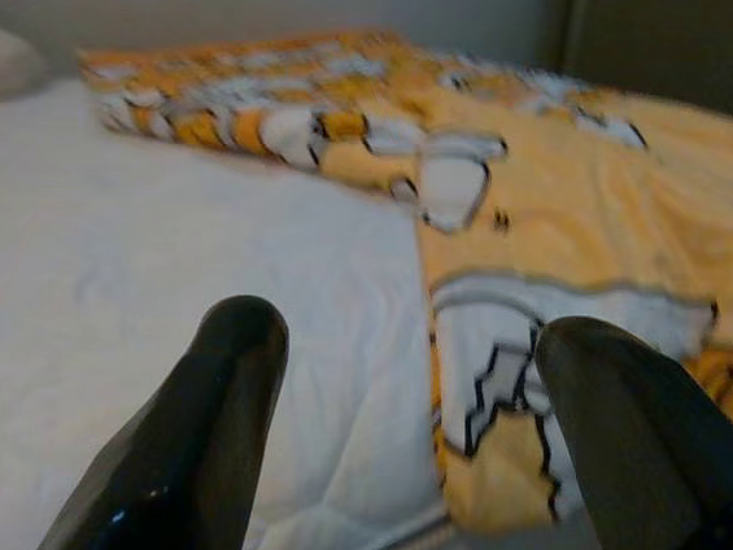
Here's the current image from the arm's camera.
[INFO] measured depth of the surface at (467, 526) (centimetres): 33.5
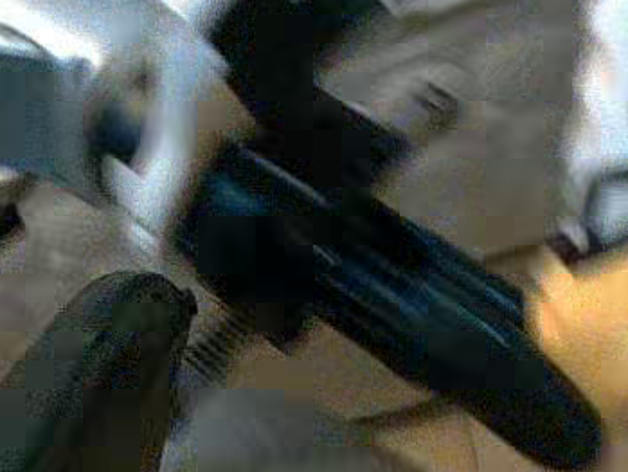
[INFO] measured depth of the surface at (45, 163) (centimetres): 21.0
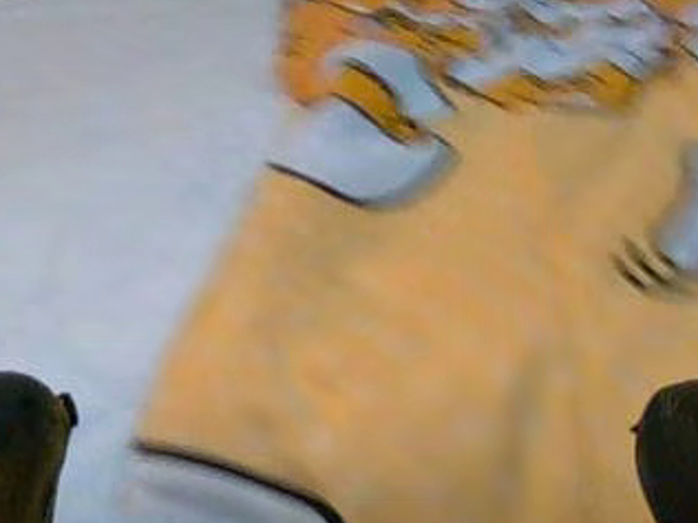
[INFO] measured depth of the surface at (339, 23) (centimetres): 91.4
